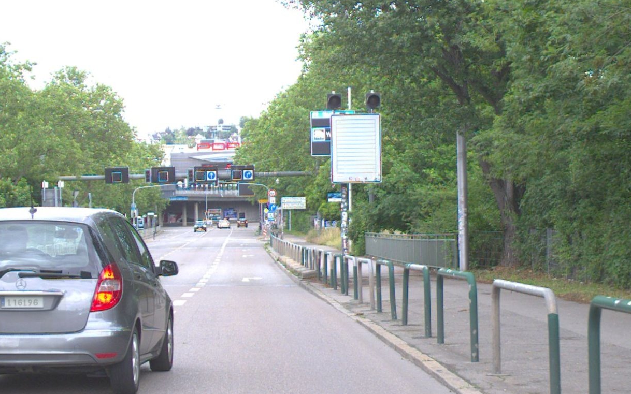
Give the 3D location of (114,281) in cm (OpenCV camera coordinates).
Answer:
(-155, 65, 1365)

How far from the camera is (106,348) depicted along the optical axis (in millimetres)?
13408

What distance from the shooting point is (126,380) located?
1361 centimetres

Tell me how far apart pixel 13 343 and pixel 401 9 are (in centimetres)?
3847

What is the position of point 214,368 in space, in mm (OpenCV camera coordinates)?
(-1013, 1706, 17746)

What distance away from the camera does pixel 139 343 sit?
14.2 m

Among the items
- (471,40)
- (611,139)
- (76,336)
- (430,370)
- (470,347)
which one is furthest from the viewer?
(471,40)

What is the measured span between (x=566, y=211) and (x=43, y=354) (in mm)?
28755

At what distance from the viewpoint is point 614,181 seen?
35.2 m

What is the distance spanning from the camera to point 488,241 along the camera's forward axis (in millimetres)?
51992

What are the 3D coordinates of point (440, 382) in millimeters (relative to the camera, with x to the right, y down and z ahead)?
(1143, 1686, 16212)

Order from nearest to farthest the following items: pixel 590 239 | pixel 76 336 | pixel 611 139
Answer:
pixel 76 336, pixel 611 139, pixel 590 239

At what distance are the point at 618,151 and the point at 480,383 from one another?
717 inches

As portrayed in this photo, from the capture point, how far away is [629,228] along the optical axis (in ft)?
113

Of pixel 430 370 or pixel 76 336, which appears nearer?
pixel 76 336

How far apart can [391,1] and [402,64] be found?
1.66 metres

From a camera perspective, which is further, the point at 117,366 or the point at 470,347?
the point at 470,347

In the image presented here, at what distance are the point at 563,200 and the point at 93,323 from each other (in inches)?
1239

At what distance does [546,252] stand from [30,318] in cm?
3438

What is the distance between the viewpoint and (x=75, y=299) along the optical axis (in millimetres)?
13462

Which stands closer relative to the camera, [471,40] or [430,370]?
[430,370]

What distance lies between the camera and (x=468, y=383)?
51.2 feet

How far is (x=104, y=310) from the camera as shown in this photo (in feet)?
43.9
